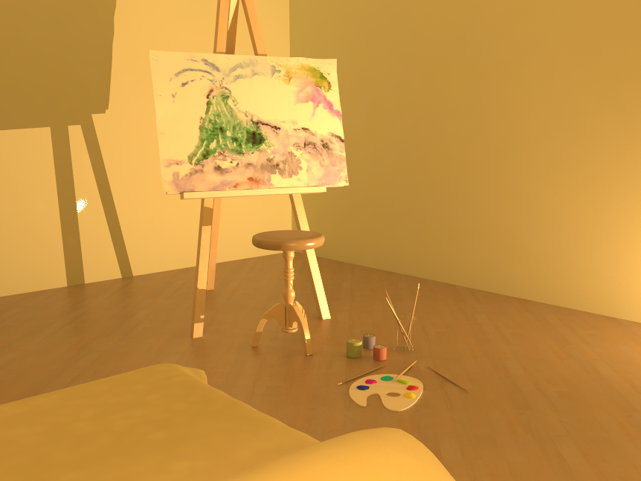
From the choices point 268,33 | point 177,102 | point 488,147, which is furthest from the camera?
point 268,33

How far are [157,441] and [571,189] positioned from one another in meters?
3.16

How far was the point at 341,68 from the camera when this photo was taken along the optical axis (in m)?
5.12

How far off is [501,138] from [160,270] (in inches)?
104

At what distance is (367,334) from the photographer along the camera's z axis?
322 cm

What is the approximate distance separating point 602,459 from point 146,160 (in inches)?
145

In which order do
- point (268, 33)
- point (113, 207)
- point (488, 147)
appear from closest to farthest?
point (488, 147), point (113, 207), point (268, 33)

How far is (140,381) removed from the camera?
5.38 ft

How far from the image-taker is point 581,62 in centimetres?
370

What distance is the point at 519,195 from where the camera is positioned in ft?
13.4

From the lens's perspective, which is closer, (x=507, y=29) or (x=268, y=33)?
(x=507, y=29)

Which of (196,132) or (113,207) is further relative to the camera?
(113,207)

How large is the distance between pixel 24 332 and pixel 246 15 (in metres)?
2.06

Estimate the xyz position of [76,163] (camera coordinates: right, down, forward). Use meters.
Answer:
(-1.65, -0.52, 4.47)

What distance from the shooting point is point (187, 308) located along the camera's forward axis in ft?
12.9

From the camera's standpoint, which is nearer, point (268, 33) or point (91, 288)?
point (91, 288)

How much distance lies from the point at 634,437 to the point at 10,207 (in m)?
3.74

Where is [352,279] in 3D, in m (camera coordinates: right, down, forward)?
(0.22, 0.28, 4.69)

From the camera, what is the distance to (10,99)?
414cm

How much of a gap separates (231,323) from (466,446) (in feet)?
5.71

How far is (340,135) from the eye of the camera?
3731 mm

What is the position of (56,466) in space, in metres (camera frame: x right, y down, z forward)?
(-0.49, 0.42, 1.21)

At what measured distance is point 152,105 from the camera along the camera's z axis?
15.7 ft
